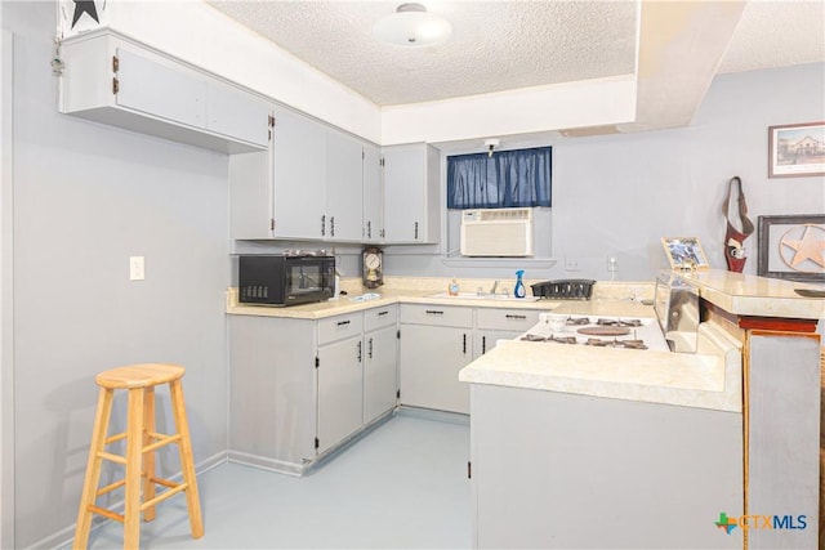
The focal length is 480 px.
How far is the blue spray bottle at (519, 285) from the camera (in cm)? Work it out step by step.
Edges: (519, 269), (519, 298)
Physical size ≈ 22.2 cm
Apparent size = 298 − 269 = 29 px
Depth = focal length × physical size / apparent size = 480 × 22.2 / 29 = 367.4 cm
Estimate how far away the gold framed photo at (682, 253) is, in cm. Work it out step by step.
Edges: (662, 238), (707, 267)
Physical size ≈ 36.3 cm
Apparent size = √((707 − 662)² + (267 − 238)²) = 54 px
Depth = focal length × physical size / apparent size = 480 × 36.3 / 54 = 322.7 cm
